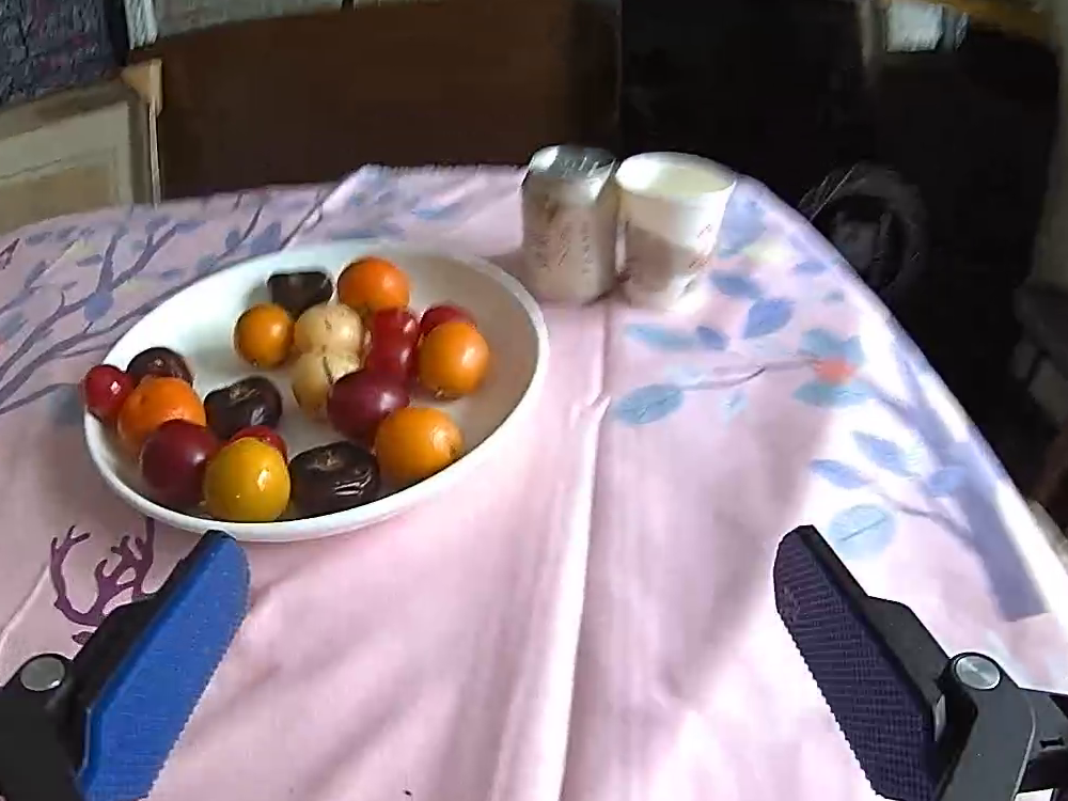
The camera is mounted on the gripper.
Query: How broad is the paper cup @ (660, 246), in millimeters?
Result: 62
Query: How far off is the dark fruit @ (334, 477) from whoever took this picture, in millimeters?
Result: 267
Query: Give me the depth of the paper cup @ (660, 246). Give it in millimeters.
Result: 395
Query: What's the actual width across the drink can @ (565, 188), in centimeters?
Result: 5.9
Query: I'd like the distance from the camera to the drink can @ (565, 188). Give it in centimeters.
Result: 39.8
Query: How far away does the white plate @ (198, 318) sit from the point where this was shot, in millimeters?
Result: 398
